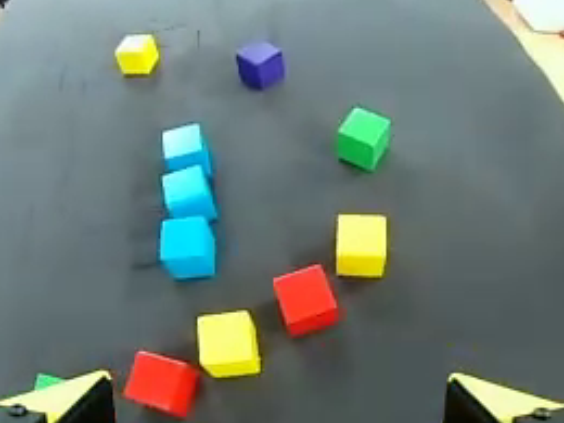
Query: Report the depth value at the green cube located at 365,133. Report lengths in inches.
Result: The camera is 13 in from the green cube located at 365,133.
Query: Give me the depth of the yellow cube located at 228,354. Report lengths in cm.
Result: Its depth is about 25 cm.
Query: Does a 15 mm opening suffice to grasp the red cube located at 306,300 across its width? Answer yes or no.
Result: no
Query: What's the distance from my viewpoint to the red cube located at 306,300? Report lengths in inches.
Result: Around 10 in.
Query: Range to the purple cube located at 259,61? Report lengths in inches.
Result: Approximately 15 in.
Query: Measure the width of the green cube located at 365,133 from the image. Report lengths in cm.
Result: Something like 4 cm.
